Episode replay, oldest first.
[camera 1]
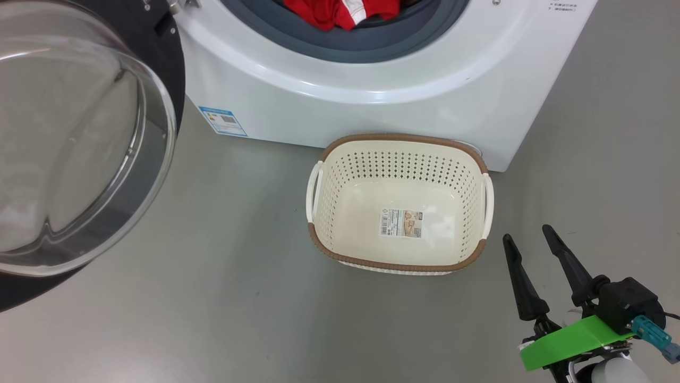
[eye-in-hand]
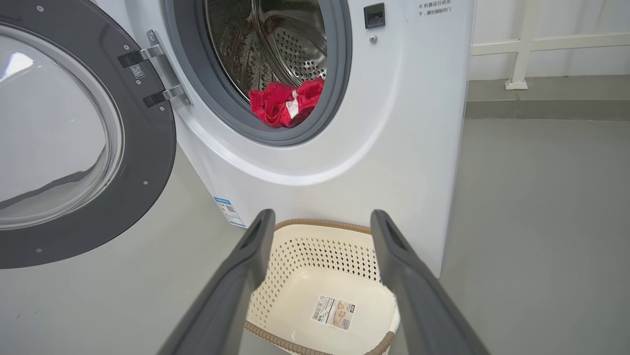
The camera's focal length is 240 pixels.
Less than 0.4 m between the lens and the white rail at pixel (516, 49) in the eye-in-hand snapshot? No.
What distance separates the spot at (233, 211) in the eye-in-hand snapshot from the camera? 0.687 m.
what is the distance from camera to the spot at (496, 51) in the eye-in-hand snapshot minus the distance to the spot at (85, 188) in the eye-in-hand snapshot 0.478 m.
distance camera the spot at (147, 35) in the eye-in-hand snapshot 0.423 m.
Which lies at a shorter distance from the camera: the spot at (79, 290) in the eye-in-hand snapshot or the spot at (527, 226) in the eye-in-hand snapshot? The spot at (527, 226) in the eye-in-hand snapshot.
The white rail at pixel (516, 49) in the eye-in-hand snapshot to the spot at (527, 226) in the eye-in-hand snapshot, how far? 0.756 m.
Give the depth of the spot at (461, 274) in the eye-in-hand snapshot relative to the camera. 0.487 m.
